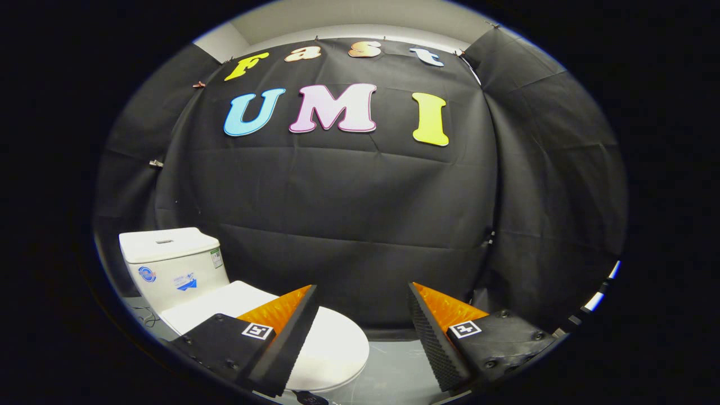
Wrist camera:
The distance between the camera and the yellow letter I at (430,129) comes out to 0.69 m.
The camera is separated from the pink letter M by 0.68 m.
